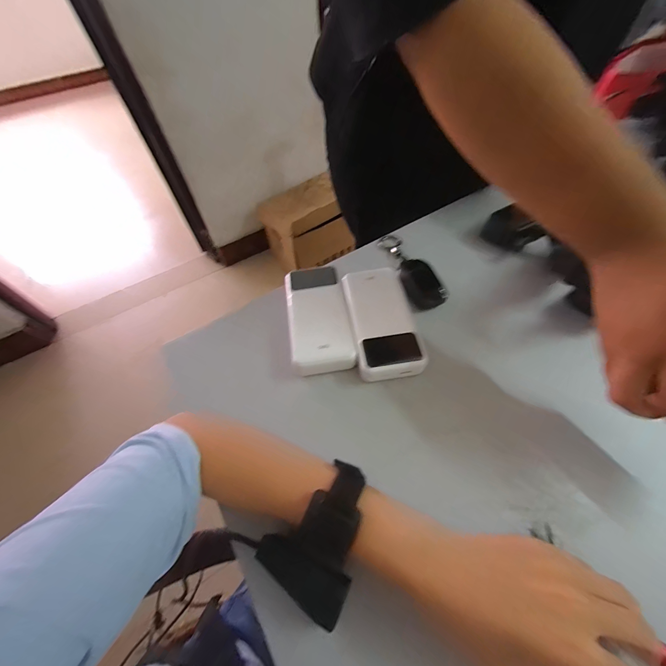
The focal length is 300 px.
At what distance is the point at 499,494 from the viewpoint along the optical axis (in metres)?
0.259

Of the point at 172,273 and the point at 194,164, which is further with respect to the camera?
the point at 172,273

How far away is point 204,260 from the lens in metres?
1.507

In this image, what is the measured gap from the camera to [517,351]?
1.116ft

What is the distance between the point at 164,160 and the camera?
1.172m

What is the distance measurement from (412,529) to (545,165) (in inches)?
11.18

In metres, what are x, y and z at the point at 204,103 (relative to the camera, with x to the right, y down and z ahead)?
(-0.437, -0.779, 1.019)

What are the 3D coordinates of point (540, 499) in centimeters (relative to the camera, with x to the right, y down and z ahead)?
(17.6, 14.1, 25.5)

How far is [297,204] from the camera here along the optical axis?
4.660 ft

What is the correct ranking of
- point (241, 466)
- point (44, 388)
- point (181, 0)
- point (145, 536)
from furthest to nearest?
point (44, 388)
point (181, 0)
point (241, 466)
point (145, 536)

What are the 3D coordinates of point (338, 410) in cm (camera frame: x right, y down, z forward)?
(0.5, 7.8, 30.3)

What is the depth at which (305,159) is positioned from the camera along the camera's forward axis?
129.9 cm

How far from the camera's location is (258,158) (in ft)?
4.056

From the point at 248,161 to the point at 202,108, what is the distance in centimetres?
23.5

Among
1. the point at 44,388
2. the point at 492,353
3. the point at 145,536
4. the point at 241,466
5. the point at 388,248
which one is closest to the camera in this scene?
the point at 145,536

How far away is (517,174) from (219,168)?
123.2 cm

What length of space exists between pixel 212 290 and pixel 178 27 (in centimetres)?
100.3

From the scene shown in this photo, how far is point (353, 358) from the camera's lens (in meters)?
0.315

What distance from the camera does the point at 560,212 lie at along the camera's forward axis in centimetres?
23.9

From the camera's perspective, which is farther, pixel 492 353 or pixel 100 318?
pixel 100 318

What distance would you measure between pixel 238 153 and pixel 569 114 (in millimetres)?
1245

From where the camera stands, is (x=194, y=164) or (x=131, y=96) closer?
(x=131, y=96)

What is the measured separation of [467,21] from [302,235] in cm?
105.0
